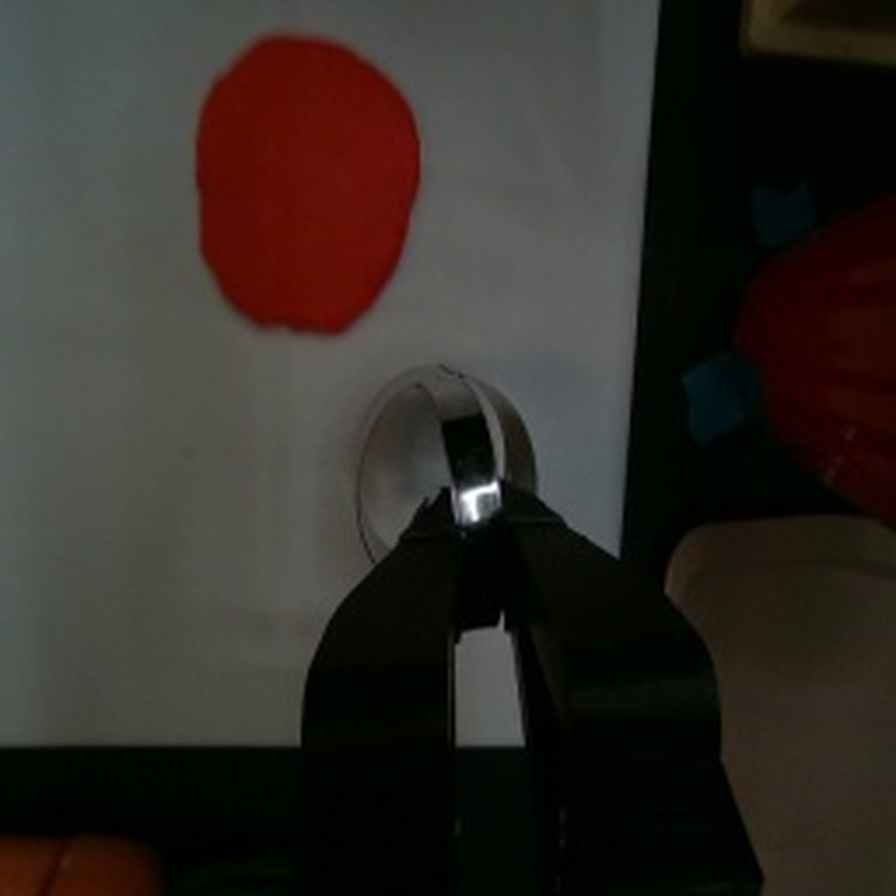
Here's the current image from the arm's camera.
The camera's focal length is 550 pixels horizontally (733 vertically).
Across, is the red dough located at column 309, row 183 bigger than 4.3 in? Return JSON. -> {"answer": false}
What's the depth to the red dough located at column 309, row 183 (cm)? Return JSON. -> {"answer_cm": 19.9}
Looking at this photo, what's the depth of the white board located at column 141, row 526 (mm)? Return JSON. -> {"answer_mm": 210}
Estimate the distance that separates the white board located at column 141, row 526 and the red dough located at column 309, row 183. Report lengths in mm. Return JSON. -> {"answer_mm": 118}
